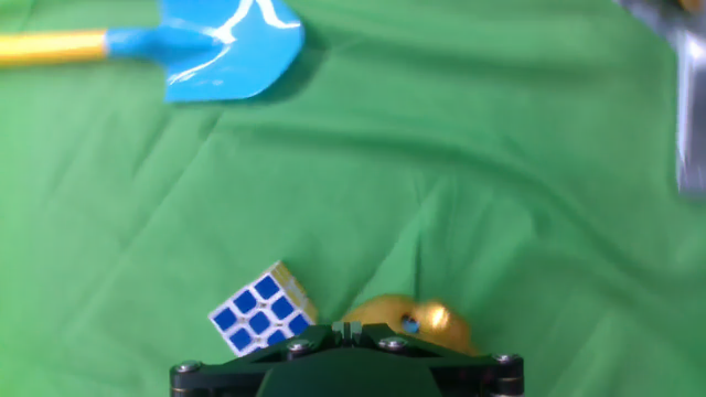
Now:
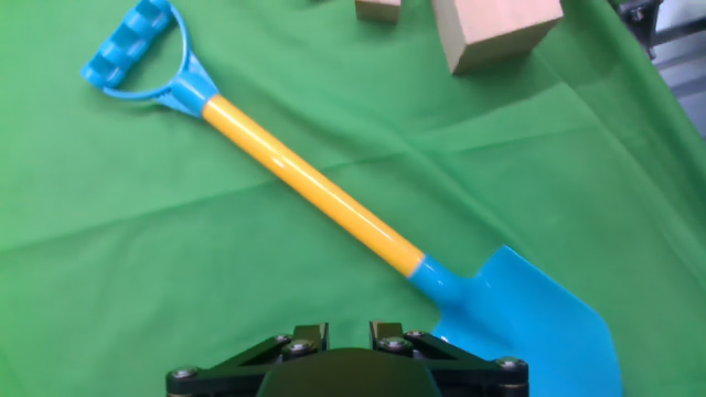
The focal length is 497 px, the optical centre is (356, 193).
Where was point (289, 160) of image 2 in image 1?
out of view
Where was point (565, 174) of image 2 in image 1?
out of view
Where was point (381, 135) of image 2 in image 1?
out of view
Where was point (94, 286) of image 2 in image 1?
out of view
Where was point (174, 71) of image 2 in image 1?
out of view
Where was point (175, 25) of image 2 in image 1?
out of view
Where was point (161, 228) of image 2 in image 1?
out of view
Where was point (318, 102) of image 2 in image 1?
out of view
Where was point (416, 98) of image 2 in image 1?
out of view
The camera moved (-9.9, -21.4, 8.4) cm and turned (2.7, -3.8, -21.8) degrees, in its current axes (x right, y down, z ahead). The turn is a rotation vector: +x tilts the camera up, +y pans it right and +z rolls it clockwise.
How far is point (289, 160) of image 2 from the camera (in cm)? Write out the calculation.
Same point in image 1: out of view, so can't triangulate
Depth by eye: about 32.6 cm
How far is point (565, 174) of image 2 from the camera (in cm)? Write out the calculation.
Same point in image 1: out of view, so can't triangulate
Depth by eye: about 33.9 cm
